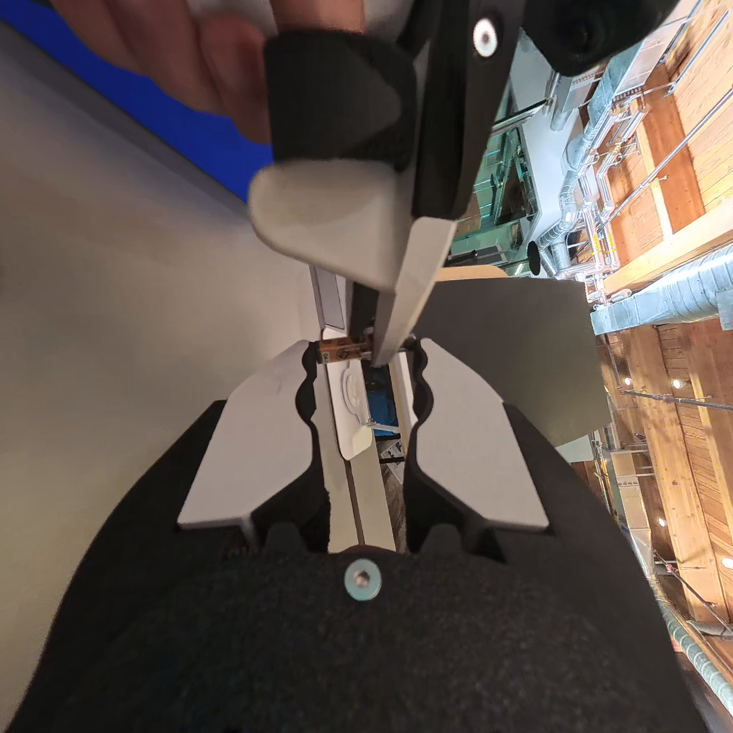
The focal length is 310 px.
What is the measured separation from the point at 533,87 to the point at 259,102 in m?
6.717

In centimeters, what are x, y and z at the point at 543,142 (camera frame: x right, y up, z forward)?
(269.1, 341.8, 468.7)

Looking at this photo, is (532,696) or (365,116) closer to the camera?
(532,696)

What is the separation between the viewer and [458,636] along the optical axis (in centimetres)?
4.3

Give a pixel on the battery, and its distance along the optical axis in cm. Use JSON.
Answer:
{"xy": [341, 353], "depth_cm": 13.1}

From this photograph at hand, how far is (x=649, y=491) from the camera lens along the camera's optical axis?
15.385 feet

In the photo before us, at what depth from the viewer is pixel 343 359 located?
133mm

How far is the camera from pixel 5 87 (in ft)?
0.574

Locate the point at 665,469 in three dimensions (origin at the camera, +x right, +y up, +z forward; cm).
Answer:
(413.9, -142.9, 425.5)

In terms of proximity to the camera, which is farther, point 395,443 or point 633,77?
point 633,77

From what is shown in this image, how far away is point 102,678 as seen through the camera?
0.040m

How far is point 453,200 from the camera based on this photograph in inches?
3.37

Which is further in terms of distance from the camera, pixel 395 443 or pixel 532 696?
pixel 395 443

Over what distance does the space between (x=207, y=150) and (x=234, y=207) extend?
0.073 metres

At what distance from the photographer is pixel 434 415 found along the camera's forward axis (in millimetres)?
87

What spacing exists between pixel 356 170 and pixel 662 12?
0.121m

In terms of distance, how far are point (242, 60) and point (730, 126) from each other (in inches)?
182.59

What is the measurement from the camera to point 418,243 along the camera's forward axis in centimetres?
9.0
